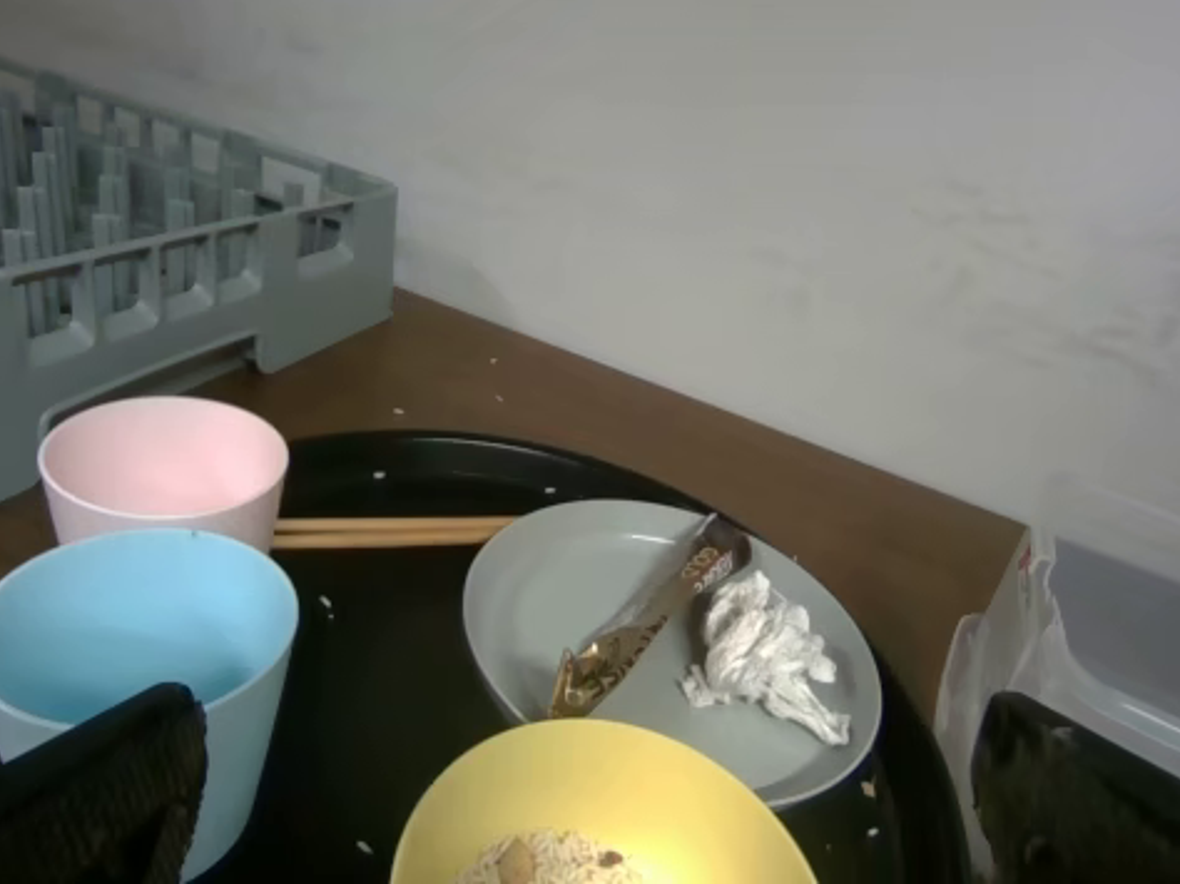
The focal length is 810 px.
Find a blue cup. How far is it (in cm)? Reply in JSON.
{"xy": [133, 648], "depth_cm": 24.4}
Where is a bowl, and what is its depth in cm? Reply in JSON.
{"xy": [593, 798], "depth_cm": 26.2}
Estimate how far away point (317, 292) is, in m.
0.548
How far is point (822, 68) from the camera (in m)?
0.540
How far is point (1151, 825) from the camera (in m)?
0.066
